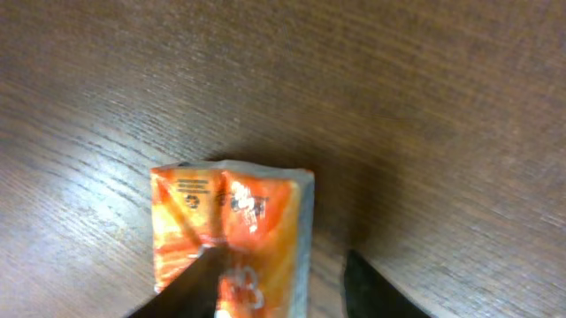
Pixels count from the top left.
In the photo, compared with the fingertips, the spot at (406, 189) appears higher.
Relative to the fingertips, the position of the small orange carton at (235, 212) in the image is higher.
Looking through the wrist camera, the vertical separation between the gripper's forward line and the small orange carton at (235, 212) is 2.1 cm up.
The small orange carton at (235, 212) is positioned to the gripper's left.
